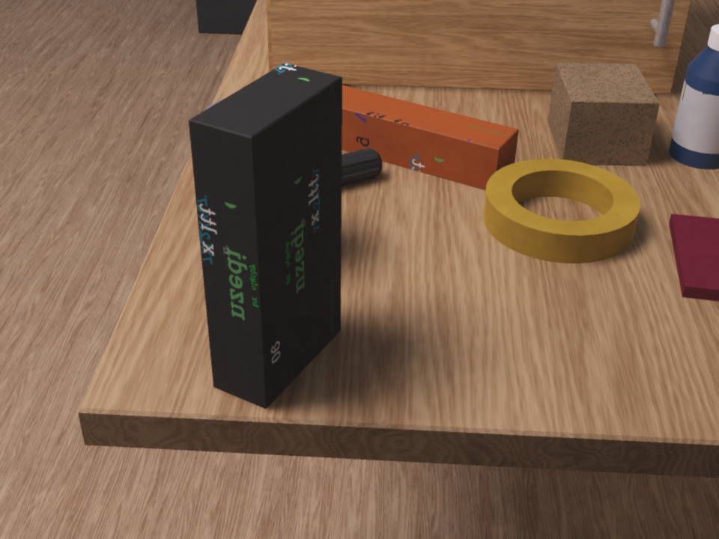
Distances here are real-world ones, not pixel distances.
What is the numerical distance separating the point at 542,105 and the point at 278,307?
1.544 feet

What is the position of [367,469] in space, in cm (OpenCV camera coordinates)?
(1.2, 30.1, 141.9)

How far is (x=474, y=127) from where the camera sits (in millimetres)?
767

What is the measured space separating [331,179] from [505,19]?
424 mm

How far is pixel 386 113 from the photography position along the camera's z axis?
786 millimetres

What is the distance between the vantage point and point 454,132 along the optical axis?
76.0cm

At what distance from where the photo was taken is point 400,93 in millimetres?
917

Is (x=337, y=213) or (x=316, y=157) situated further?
(x=337, y=213)

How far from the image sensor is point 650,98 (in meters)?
0.775

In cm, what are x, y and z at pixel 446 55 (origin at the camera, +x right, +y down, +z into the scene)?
(8.4, -20.5, 90.6)

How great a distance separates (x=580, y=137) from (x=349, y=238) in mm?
227

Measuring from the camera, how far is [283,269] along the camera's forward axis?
0.515 metres

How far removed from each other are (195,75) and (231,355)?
2.200 m

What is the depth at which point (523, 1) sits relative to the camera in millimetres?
874

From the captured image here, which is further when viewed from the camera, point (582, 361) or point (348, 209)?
point (348, 209)

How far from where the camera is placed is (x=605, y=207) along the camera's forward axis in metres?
0.728

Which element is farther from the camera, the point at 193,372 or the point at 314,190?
the point at 193,372
